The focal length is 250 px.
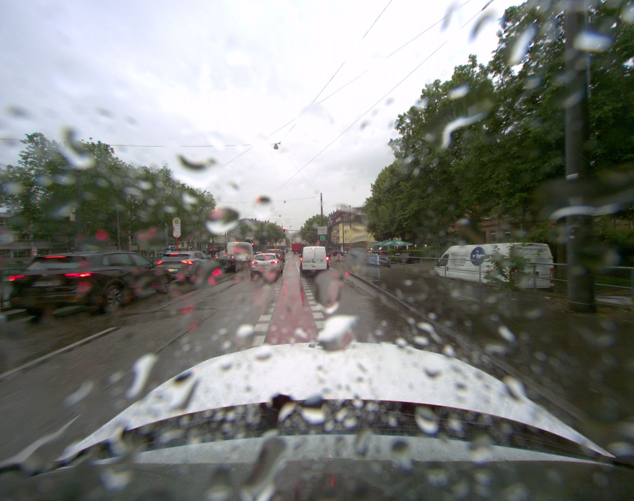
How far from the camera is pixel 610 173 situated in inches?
501

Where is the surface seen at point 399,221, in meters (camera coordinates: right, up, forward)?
(7.57, 2.61, 22.25)

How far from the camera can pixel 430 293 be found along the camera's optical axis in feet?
24.5

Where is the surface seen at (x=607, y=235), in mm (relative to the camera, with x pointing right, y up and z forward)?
(19404, 969, 15870)

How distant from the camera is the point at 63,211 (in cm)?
4475

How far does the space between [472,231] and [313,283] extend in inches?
1331

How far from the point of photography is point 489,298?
7247mm

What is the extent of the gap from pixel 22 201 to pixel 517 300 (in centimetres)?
5462

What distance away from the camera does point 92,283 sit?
249 inches

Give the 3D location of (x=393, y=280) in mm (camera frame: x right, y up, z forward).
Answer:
(3415, -1295, 10917)

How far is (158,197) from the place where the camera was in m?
47.1

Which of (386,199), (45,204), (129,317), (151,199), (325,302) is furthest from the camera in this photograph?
(151,199)

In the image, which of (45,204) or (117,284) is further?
(45,204)

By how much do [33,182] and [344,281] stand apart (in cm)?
4729

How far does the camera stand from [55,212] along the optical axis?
39634mm

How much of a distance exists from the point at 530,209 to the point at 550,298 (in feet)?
28.9

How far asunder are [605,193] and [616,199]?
596 millimetres

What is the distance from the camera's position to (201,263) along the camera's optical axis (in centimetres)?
1273

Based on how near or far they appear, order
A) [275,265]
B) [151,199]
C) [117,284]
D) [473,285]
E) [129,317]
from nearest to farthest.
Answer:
1. [129,317]
2. [117,284]
3. [473,285]
4. [275,265]
5. [151,199]

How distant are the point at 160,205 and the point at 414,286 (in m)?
50.0

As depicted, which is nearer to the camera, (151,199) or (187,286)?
(187,286)

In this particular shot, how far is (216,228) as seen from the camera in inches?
3026
